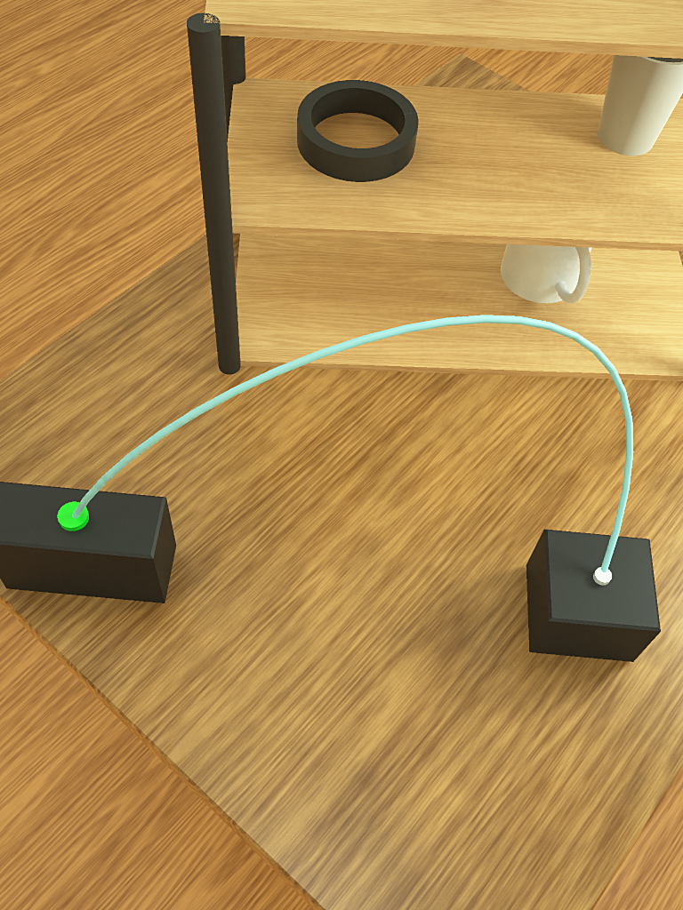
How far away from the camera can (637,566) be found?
2.229 feet

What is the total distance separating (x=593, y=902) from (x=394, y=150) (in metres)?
0.56

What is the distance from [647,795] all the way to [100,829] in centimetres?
84.7

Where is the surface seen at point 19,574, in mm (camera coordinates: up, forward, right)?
(-89, 686, -241)

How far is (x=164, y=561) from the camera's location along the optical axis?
69.0 centimetres

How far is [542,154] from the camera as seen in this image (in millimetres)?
764

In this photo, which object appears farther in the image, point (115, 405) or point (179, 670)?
point (115, 405)

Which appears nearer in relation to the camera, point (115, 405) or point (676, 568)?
point (676, 568)

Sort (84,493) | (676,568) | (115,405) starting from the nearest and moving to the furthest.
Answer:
(84,493) < (676,568) < (115,405)

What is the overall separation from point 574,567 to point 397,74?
1.81 m

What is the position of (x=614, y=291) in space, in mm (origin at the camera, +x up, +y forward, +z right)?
(162, 909, 271)

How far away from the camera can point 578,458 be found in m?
0.81

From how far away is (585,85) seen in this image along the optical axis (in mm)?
2208

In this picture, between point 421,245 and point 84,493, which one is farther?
point 421,245

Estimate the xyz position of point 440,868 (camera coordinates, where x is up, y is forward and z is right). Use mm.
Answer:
(-279, 620, 67)

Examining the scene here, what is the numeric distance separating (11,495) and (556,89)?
192.9 cm

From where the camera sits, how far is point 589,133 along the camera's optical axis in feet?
2.57

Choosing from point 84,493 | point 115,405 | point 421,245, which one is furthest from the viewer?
point 421,245

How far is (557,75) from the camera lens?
222.5 cm

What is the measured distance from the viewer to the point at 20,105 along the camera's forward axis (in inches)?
80.94

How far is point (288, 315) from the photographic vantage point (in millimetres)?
869

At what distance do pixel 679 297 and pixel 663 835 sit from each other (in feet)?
2.59

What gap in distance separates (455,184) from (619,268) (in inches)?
10.58
